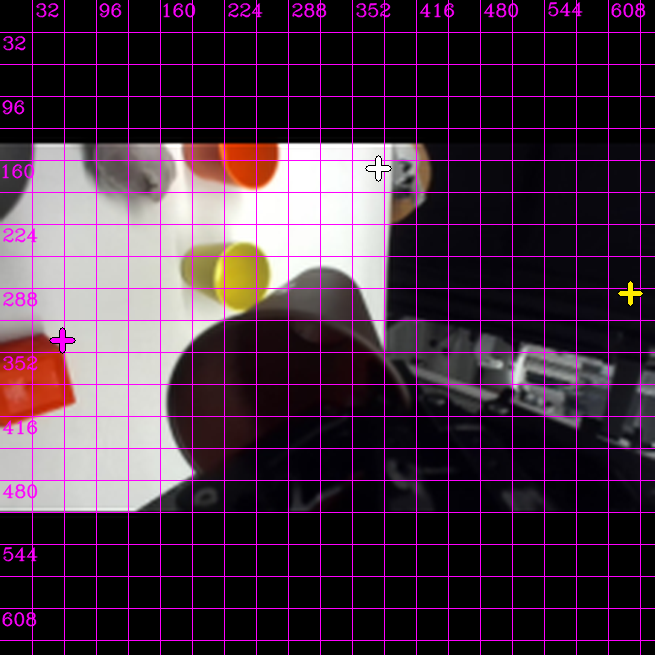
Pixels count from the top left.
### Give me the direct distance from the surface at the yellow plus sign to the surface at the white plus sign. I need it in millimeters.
about 581 mm

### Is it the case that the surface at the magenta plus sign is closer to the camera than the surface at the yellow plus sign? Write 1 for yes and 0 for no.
1

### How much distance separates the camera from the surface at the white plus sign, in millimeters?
about 691 mm

